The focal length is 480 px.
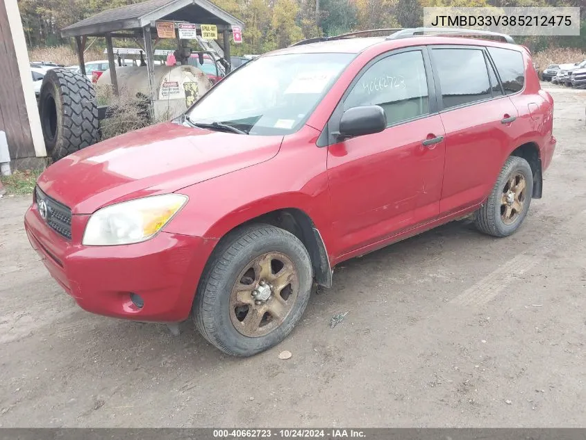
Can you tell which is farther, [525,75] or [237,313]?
[525,75]

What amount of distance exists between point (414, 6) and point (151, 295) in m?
38.5

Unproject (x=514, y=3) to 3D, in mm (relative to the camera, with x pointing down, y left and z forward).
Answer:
(-17405, -17770, 38450)

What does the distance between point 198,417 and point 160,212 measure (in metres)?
1.06

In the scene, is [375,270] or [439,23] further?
[439,23]

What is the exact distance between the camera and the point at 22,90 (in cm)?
718

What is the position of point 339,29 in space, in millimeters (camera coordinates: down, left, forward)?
(-13956, -3389, 35096)

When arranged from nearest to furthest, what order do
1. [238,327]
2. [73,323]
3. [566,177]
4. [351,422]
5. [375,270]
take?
[351,422] → [238,327] → [73,323] → [375,270] → [566,177]

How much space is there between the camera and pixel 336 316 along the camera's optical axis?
3.32m

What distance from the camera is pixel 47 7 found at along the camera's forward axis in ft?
103

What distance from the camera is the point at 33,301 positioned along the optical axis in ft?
11.9

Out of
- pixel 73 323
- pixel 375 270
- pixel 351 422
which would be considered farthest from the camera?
pixel 375 270

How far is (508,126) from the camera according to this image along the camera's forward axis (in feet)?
13.7

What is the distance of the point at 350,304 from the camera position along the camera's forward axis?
3481 millimetres

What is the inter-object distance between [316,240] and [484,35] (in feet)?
9.66

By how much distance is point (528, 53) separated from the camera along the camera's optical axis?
478 centimetres

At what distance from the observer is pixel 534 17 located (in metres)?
36.3

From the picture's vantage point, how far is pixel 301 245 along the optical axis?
9.76ft

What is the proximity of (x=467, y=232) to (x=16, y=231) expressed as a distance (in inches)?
186

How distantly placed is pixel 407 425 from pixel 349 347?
69 cm

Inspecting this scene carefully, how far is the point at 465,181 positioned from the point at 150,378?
2.83 metres

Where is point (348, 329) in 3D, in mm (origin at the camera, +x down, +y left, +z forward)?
(723, -368, 3153)

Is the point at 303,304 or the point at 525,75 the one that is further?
the point at 525,75
